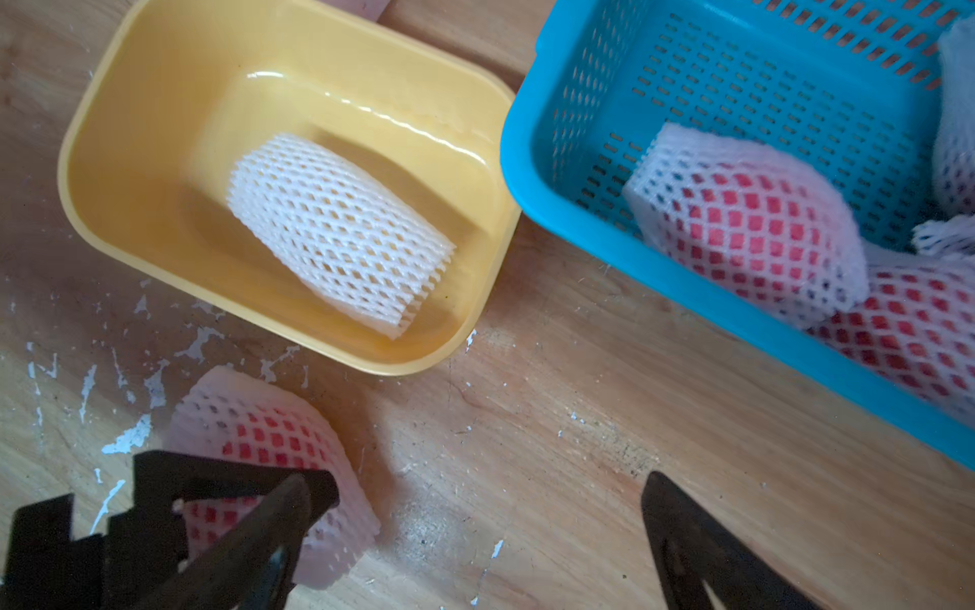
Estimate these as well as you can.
The in-plane displacement between the gripper axis and the blue basket near <632, 249> amounts to 61 mm right and 43 mm up.
Aligning the TCP with the yellow tub near <105, 201> requires a shift to the left.
The distance between the lens and the blue basket near <632, 249> is 136 mm.
